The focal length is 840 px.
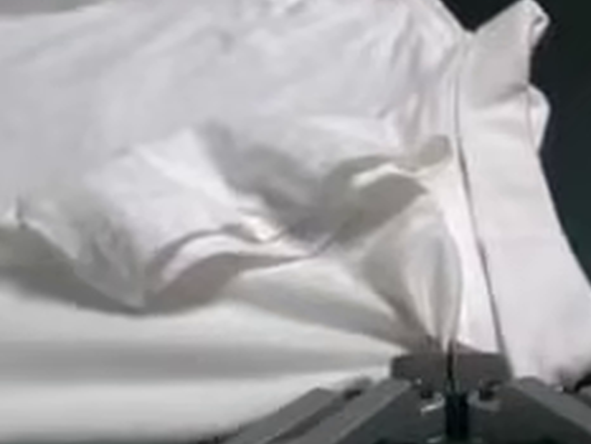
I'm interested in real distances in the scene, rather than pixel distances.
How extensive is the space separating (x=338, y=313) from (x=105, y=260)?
75mm

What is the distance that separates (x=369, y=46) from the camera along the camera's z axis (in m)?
0.358

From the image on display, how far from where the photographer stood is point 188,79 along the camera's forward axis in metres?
0.360

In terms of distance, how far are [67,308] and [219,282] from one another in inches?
1.94

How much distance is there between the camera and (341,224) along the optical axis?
0.263m

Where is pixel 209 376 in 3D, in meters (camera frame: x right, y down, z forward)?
(-0.024, 0.045, 0.254)

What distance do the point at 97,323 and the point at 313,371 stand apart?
0.069 meters

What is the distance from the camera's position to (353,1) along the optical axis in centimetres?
39.7

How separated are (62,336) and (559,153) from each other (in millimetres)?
189

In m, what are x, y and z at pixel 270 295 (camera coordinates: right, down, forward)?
(-0.007, 0.022, 0.258)

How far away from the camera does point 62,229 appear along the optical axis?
0.897ft

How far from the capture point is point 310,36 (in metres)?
0.374

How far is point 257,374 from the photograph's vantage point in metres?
0.251

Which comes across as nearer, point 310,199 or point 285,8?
point 310,199

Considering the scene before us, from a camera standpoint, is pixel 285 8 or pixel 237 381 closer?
pixel 237 381

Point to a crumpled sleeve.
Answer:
(224, 209)

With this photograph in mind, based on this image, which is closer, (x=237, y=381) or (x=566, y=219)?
(x=237, y=381)

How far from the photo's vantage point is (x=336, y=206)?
0.263 m
